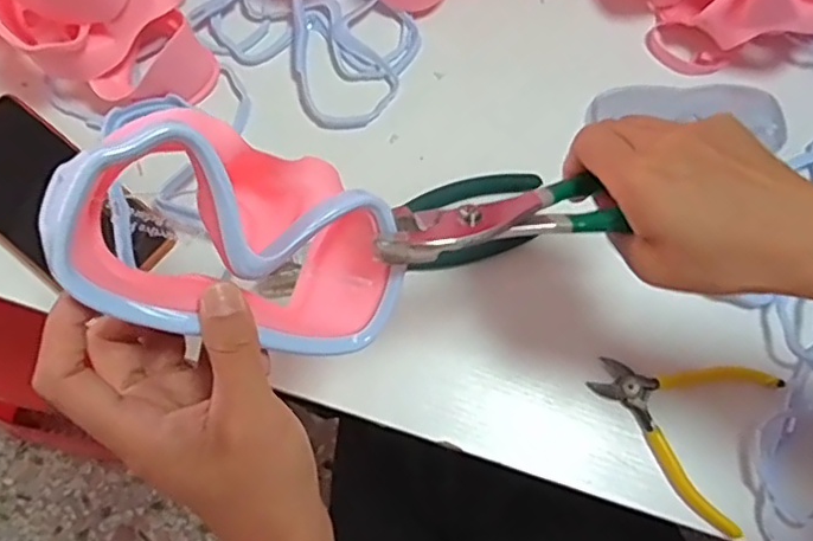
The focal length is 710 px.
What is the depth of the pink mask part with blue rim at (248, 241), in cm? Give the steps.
Opposite edges: (48, 183), (398, 291)
True size across the line of sight ≈ 15.5 cm
Size in pixels = sqrt((398 - 48)^2 + (291 - 183)^2) = 366 px
Distance from the camera = focal length * true size / size in pixels = 710 * 15.5 / 366 = 30.1 cm
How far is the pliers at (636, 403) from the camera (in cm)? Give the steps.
Opposite edges: (602, 357), (742, 538)
True size across the line of sight ≈ 14.7 cm
Size in pixels = sqrt((742 - 602)^2 + (538 - 357)^2) = 229 px
Distance from the camera = focal length * true size / size in pixels = 710 * 14.7 / 229 = 45.6 cm
